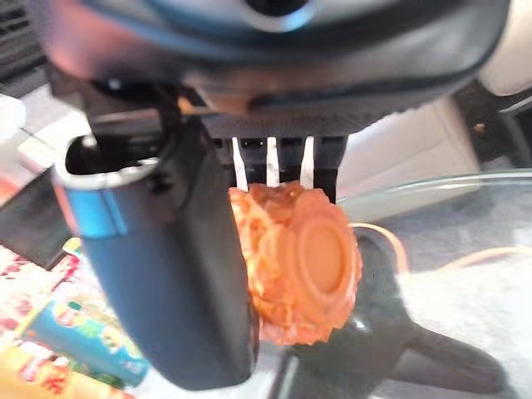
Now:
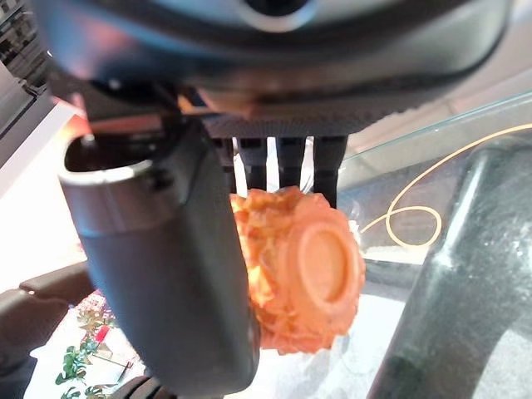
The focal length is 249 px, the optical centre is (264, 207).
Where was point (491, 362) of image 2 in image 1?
out of view
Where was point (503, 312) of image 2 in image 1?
out of view
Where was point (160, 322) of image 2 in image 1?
on the gripper
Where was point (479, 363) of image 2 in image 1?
out of view
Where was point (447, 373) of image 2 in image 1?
out of view
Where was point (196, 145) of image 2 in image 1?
on the gripper
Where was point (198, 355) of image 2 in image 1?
on the gripper
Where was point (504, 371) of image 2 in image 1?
out of view
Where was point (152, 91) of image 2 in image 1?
on the gripper
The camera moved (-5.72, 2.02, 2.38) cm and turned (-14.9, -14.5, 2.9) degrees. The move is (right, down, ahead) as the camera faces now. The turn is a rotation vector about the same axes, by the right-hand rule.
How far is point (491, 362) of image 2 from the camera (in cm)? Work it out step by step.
Same point in image 1: out of view, so can't triangulate
Estimated depth ≈ 16.8 cm
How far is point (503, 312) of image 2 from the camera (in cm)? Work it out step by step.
Same point in image 1: out of view, so can't triangulate
Estimated depth ≈ 17.6 cm
